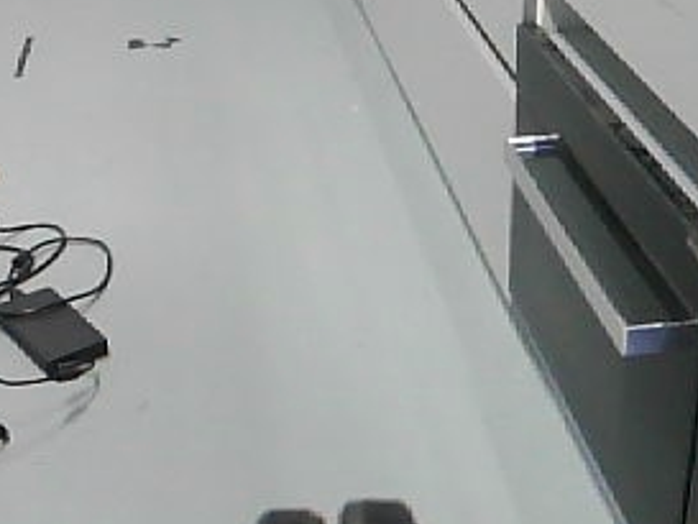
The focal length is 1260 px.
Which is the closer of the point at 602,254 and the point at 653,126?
the point at 653,126

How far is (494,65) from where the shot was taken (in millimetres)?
1710

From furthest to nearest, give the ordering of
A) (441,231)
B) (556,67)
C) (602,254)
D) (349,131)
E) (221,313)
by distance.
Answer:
(349,131) > (441,231) > (221,313) > (556,67) > (602,254)

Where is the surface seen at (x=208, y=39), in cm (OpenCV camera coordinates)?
(-33.3, -52.6, 299.5)

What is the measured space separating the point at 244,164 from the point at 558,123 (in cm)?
107.3

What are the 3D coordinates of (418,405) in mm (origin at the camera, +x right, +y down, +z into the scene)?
(93, 195, 1714)

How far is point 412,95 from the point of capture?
2418mm

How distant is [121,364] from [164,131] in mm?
836

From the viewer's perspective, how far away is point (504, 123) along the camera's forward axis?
168.8 centimetres

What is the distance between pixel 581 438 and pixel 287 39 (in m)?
1.70

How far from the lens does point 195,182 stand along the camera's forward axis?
7.668 ft

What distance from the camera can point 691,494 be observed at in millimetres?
1131

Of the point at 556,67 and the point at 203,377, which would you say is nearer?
the point at 556,67

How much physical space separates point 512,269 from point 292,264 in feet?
1.49

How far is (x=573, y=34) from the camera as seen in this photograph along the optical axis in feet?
4.30

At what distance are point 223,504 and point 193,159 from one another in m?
1.01

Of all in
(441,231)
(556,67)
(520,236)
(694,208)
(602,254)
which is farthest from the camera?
(441,231)

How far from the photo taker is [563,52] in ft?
4.48

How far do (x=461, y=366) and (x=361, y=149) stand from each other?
757 millimetres

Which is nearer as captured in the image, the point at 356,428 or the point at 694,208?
the point at 694,208

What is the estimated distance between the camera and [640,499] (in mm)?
1292

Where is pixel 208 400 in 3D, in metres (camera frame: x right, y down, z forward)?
(-0.194, 0.191, 1.736)

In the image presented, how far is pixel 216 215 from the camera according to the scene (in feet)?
7.28
